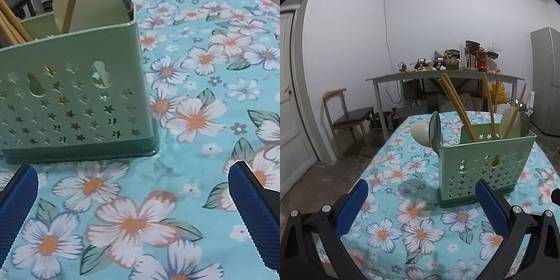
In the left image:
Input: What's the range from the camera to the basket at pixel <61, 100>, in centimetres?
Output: ~21.5 cm
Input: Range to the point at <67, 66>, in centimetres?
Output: ~18.7 cm
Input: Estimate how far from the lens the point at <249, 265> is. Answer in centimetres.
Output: ~17.1 cm
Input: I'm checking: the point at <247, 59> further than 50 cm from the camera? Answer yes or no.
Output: no
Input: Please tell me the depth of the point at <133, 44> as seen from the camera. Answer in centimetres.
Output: ~17.5 cm
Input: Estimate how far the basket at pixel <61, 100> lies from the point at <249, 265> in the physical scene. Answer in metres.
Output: ~0.208 m
